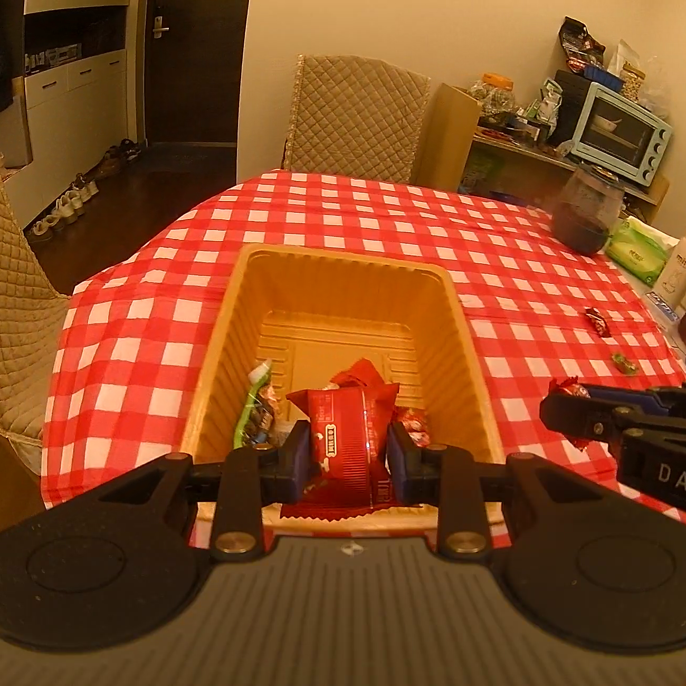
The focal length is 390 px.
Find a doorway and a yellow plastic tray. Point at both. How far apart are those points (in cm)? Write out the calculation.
Doorway: pixel (196, 46), depth ≈ 220.3 cm
Yellow plastic tray: pixel (310, 311), depth ≈ 41.3 cm
Gap across the image ≈ 239.5 cm
Depth gap = 220.3 - 41.3 = 179.0 cm
Distance = √(gap across the image² + depth gap²) = √(239.5² + 179.0²) = 299.0 cm
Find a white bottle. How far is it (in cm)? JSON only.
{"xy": [676, 275], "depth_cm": 54.9}
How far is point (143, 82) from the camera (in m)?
2.313
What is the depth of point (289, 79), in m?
1.207
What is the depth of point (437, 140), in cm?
128.8
